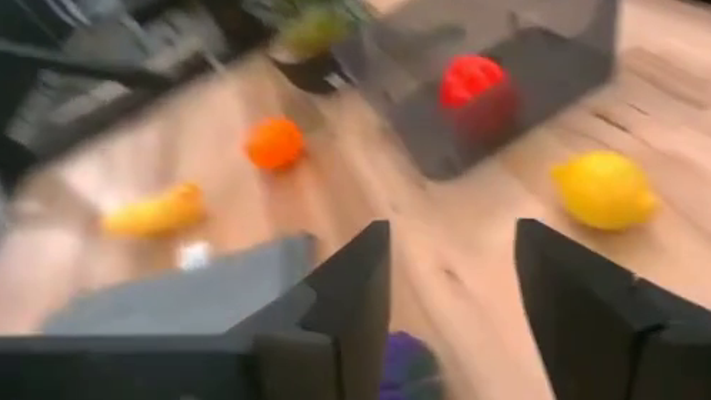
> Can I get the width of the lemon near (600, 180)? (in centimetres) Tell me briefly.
Measured across, the lemon near (600, 180) comes to 4.4 cm.
